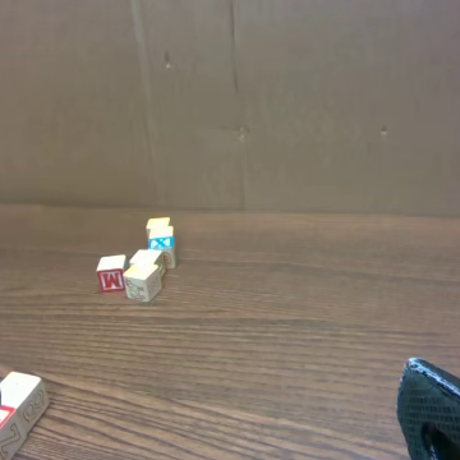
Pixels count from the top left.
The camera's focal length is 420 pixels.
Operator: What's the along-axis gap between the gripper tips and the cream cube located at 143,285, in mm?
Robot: 306 millimeters
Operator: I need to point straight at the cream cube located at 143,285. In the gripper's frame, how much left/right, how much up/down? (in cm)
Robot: Left by 5.8 centimeters, then down by 16.9 centimeters
